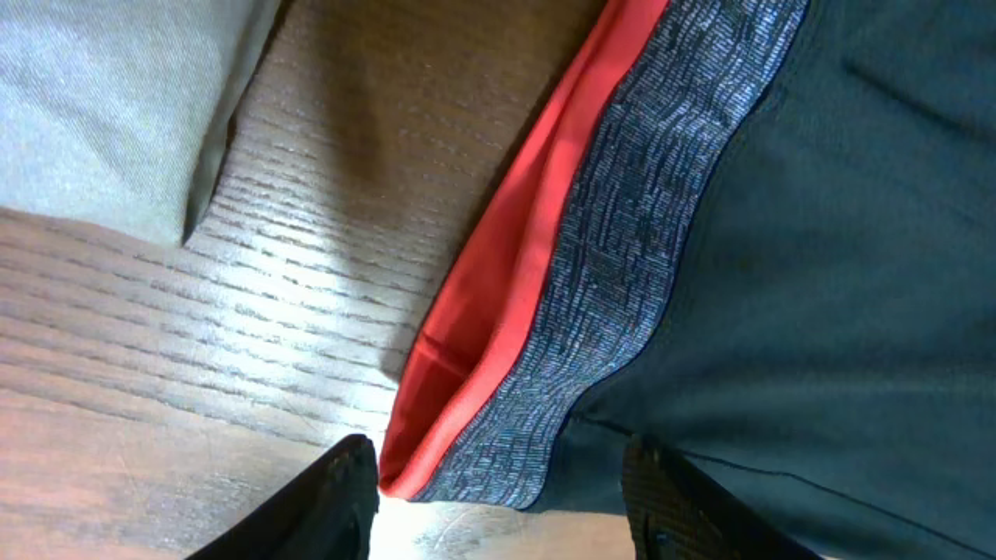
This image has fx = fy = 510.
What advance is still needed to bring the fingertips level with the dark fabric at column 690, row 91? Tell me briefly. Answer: Approx. 7.3 centimetres.
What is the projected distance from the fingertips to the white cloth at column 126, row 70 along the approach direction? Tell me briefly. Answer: About 2.2 centimetres along the axis.
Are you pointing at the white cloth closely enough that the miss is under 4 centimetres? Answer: No
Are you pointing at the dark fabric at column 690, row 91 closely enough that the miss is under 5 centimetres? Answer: No
